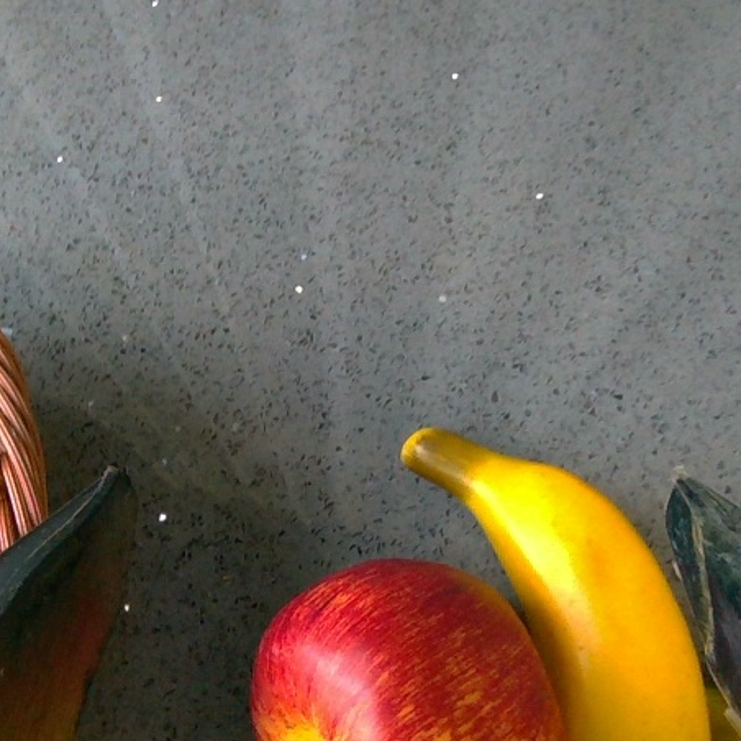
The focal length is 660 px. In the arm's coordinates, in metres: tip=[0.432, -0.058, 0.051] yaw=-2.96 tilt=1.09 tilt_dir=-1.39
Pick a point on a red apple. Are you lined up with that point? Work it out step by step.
Red apple: pixel (395, 650)
Going straight down, the gripper lands at: (366, 585)
Offset right in the picture: about 0.005 m
Offset up in the picture: about -0.015 m
Picture right, in the arm's axes = (cos(yaw), sin(yaw)) = (cos(-2.96), sin(-2.96)) = (-0.984, -0.181)
Picture up, in the arm's axes = (-sin(yaw), cos(yaw)) = (0.181, -0.984)
Move = offset right * picture right + offset up * picture up = 0.005 * (-0.984, -0.181) + (-0.015) * (0.181, -0.984) = (-0.008, 0.014) m
Goal = tip + move = (0.432, -0.058) + (-0.008, 0.014) = (0.424, -0.044) m
Distance to move = sqrt((-0.008)^2 + 0.014^2) = 0.016 m
Lined up (within 0.02 m)? 0.016 < 0.02, so yes
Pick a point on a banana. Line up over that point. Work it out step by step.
Banana: pixel (604, 617)
Going straight down, the gripper lands at: (366, 585)
Offset right in the picture: about 0.066 m
Offset up in the picture: about -0.002 m
Picture right, in the arm's axes = (cos(yaw), sin(yaw)) = (cos(-2.96), sin(-2.96)) = (-0.984, -0.181)
Picture up, in the arm's axes = (-sin(yaw), cos(yaw)) = (0.181, -0.984)
Move = offset right * picture right + offset up * picture up = 0.066 * (-0.984, -0.181) + (-0.002) * (0.181, -0.984) = (-0.065, -0.010) m
Goal = tip + move = (0.432, -0.058) + (-0.065, -0.010) = (0.367, -0.068) m
Distance to move = sqrt((-0.065)^2 + (-0.010)^2) = 0.066 m
Already lined up (within 0.02 m)? 0.066 >= 0.02, so no
